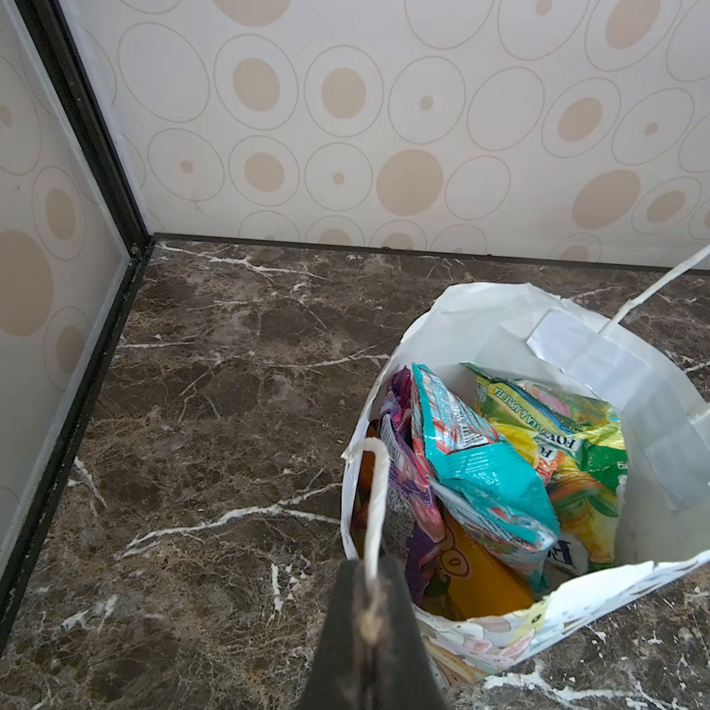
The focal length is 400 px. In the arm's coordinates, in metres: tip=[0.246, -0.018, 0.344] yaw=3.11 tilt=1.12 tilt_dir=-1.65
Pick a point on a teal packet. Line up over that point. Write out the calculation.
Teal packet: pixel (475, 468)
Spot straight below the gripper: (327, 654)
Gap right in the image: about 0.078 m
Gap up in the image: about 0.076 m
Image right, in the arm's axes = (cos(yaw), sin(yaw)) = (cos(3.11), sin(3.11)) = (-1.000, 0.032)
Image up, in the arm's axes = (-sin(yaw), cos(yaw)) = (-0.032, -1.000)
Move = gap right * image right + gap up * image up = 0.078 * (-1.000, 0.032) + 0.076 * (-0.032, -1.000) = (-0.080, -0.074) m
New position = tip + move = (0.246, -0.018) + (-0.080, -0.074) = (0.166, -0.092) m
Distance to move = sqrt((-0.080)^2 + (-0.074)^2) = 0.109 m
Lined up before moving (within 0.02 m)? 0.109 >= 0.02, so no
